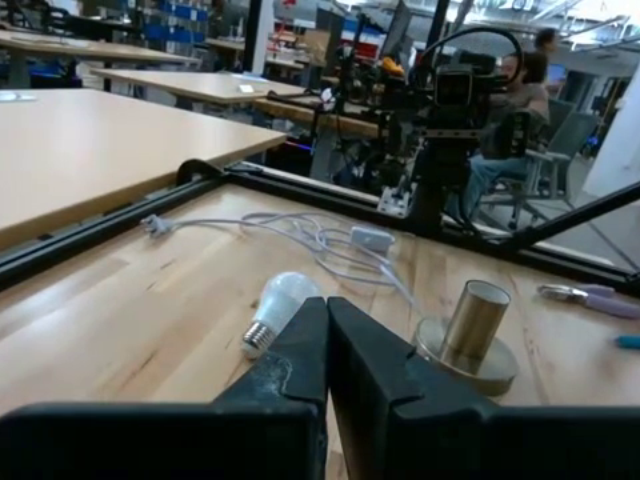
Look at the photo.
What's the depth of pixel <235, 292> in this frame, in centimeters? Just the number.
45.7
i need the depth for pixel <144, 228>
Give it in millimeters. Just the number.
553
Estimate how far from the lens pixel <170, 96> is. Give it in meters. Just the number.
2.209
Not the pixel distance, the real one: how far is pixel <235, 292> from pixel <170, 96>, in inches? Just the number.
80.7
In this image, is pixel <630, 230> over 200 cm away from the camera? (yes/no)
yes
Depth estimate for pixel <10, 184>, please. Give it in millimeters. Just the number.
576
